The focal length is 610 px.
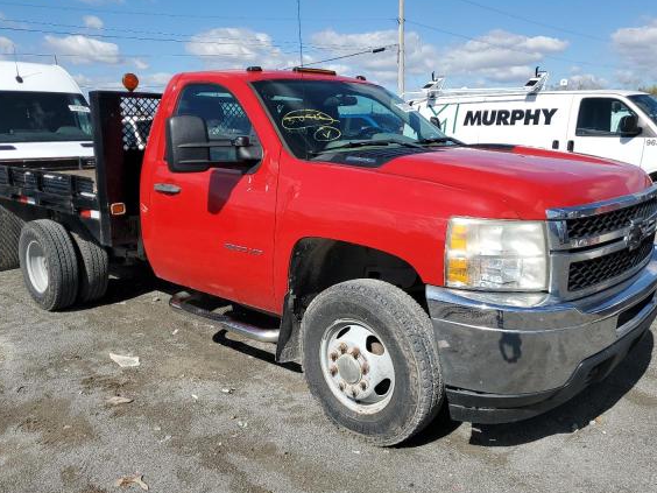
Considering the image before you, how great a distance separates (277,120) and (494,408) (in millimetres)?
2074

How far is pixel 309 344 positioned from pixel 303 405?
553 millimetres

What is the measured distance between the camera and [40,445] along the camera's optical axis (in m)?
3.36

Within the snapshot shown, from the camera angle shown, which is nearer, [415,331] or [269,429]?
[415,331]

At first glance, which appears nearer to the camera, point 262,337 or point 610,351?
point 610,351

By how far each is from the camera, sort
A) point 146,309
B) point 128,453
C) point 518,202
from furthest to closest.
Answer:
point 146,309 → point 128,453 → point 518,202

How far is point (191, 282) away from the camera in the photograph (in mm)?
4367

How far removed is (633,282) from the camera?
10.9ft

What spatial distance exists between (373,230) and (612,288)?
4.11 ft

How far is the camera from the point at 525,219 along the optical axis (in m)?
2.73

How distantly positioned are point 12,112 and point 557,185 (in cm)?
712

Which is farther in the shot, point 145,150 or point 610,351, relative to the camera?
point 145,150

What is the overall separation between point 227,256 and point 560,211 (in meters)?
2.06

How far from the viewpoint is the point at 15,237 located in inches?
258

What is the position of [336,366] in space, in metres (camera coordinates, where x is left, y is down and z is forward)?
(-0.04, 0.66, 3.38)

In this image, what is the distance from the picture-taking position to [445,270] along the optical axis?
9.23 feet

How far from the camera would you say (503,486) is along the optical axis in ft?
9.75

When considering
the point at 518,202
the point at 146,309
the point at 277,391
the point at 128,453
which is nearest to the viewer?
the point at 518,202

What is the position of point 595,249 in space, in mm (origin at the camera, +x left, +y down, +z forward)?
(-1270, 17, 2915)

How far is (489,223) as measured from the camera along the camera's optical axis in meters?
2.74

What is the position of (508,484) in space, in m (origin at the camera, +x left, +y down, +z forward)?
(-0.88, 1.16, 2.99)

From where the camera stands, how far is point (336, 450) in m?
3.30

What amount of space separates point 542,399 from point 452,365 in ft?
1.43
